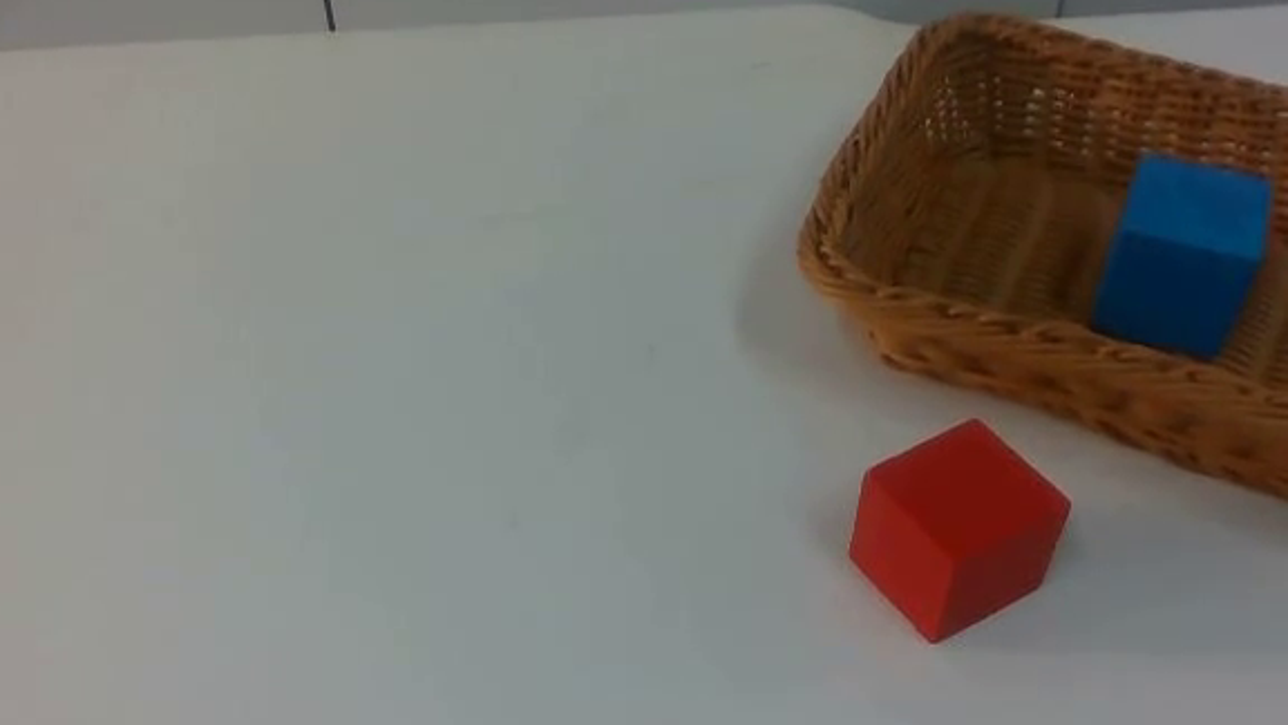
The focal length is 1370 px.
Suppose the blue cube seen at (x=1190, y=240) is rotated so it points at the red cube seen at (x=958, y=518). Does it then point left or right in the camera's view? Format: JSON
Answer:
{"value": "left"}
Looking at this photo, which side of the red cube seen at (x=958, y=518) holds the blue cube seen at (x=1190, y=240), left or right? Format: JSON
Answer:
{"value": "right"}
Is a small rightward camera yaw a good way to centre the wicker basket seen at (x=962, y=218)? Format: JSON
Answer:
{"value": "yes"}
